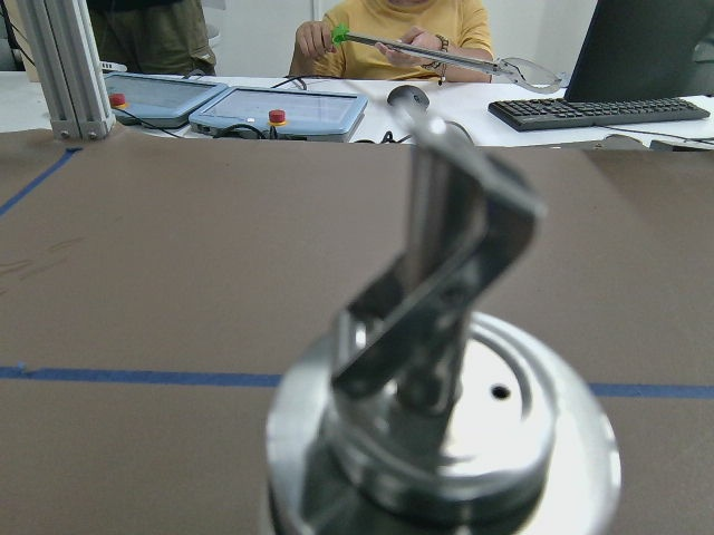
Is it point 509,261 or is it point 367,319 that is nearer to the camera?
point 509,261

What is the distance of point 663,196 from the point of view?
54.8 centimetres

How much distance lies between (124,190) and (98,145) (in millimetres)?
124

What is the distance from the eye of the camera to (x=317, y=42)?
126.1 centimetres

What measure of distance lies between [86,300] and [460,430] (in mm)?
326

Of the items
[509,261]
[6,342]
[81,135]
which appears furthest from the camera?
[81,135]

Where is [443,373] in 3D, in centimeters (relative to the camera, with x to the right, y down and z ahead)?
(2.4, 3.0, 14.3)

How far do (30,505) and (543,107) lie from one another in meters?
1.067

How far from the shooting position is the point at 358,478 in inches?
5.62

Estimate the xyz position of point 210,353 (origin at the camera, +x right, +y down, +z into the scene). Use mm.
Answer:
(-97, 58, 337)

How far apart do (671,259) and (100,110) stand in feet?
2.033

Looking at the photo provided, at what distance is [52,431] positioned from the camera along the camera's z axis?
0.927 feet

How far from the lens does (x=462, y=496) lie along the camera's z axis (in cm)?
13.4

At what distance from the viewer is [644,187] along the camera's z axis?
22.25 inches

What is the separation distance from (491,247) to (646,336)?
11.73 inches

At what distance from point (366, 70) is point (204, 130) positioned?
0.587 m

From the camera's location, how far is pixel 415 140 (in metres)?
0.128

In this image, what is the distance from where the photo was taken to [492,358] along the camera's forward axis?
0.167 metres

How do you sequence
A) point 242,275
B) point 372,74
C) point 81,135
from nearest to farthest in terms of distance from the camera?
1. point 242,275
2. point 81,135
3. point 372,74

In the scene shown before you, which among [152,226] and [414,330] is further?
[152,226]

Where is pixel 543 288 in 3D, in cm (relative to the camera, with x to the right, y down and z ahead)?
(14.6, 1.8, 40.6)

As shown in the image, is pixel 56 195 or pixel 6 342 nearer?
pixel 6 342

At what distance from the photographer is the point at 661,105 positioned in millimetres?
1085
